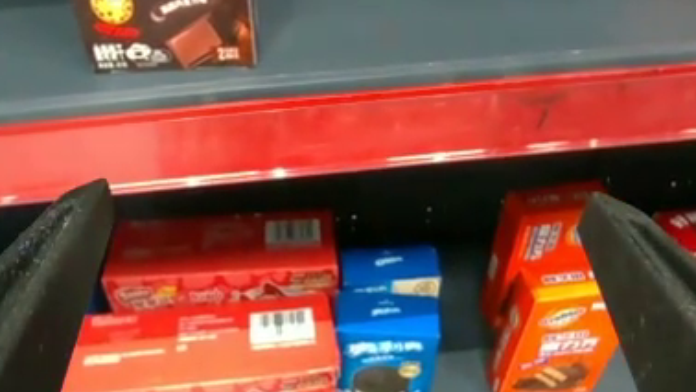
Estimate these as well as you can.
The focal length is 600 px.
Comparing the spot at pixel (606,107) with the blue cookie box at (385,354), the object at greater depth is the blue cookie box at (385,354).
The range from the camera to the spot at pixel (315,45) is 0.350 meters.
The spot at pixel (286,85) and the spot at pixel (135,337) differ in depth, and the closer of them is the spot at pixel (286,85).
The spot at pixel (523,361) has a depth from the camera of 0.599 meters.
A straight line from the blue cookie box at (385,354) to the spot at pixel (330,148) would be 0.304 meters long.
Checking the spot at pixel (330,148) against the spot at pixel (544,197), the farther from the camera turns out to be the spot at pixel (544,197).
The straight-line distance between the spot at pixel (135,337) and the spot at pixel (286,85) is 0.309 meters.
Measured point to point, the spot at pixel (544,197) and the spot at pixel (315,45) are 0.351 meters apart.
